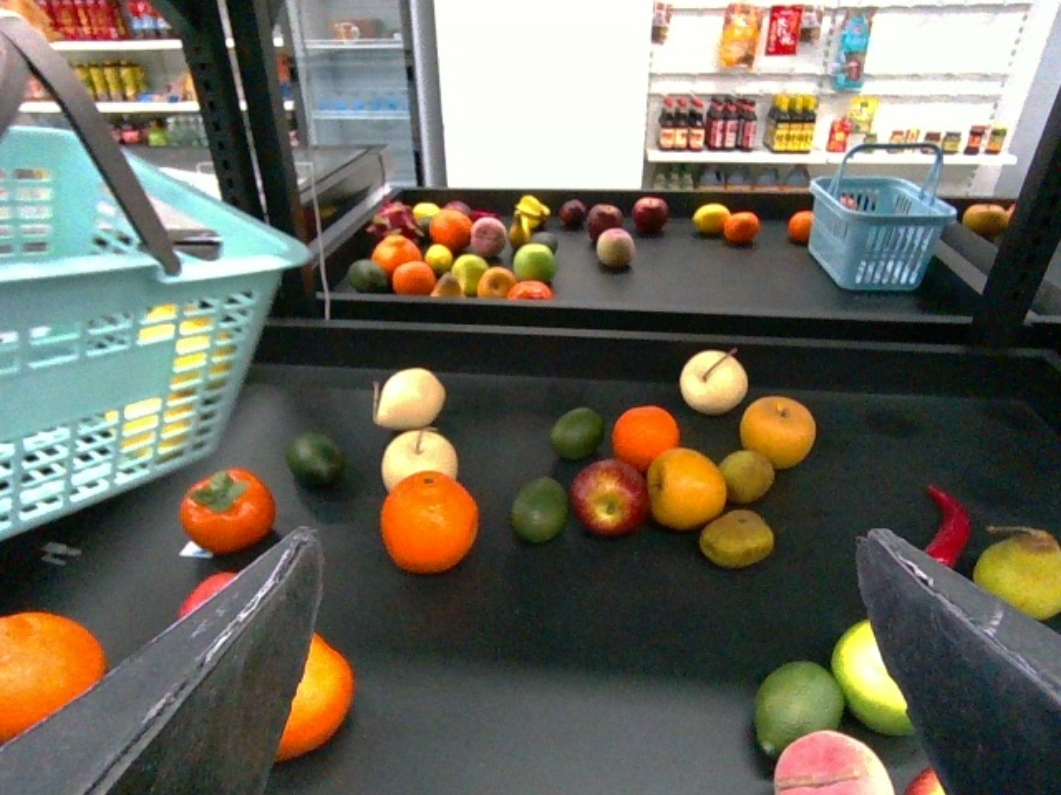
From the red apple at 610,496 to the pale turquoise slotted basket at 115,315 it is 44.9 centimetres.
The breadth of the red apple is about 7.8 centimetres.
The actual distance between the red chilli at 949,525 and the black shelf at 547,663 is close to 43.8 centimetres.
From where the picture was taken, the red chilli is about 66.9 centimetres away.
